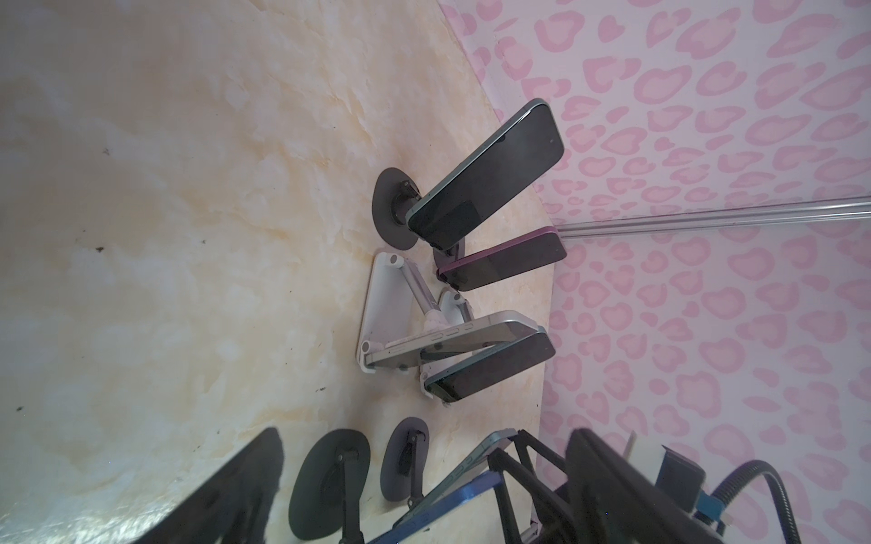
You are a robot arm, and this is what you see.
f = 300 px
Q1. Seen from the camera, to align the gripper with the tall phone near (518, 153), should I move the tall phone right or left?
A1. Left

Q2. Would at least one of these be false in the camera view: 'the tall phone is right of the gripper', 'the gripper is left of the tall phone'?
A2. No

